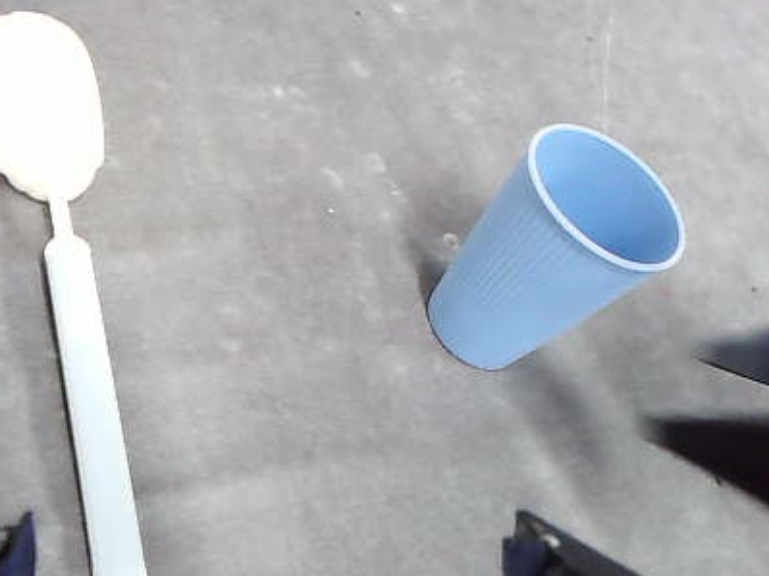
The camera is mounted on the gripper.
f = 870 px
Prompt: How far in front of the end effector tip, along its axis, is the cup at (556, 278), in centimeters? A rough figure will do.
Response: 27

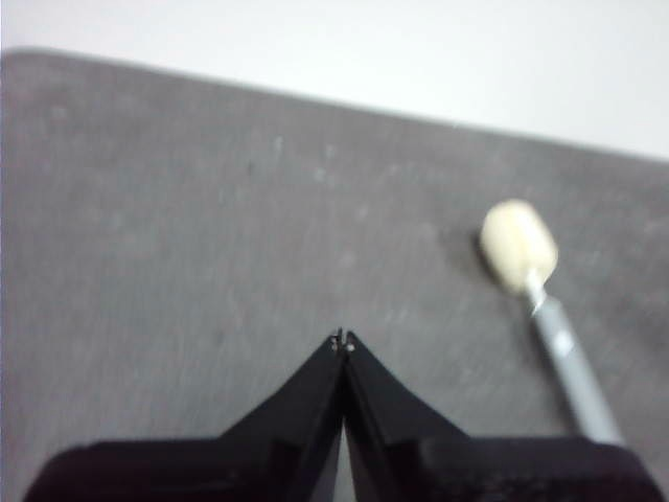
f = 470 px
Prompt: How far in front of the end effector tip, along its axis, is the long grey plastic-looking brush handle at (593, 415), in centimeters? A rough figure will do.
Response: 14

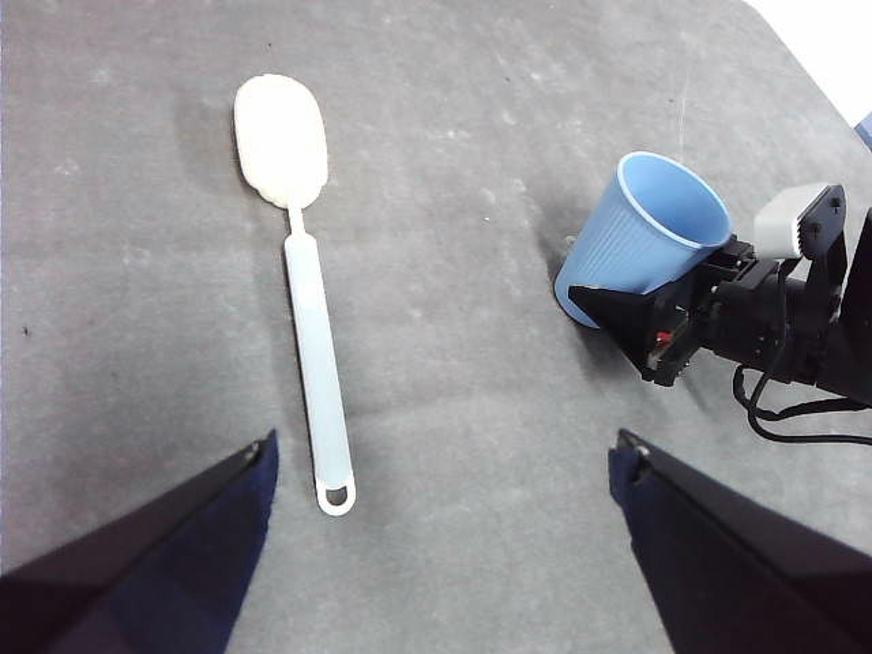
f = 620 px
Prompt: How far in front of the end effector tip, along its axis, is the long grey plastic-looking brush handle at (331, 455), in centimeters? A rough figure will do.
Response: 16

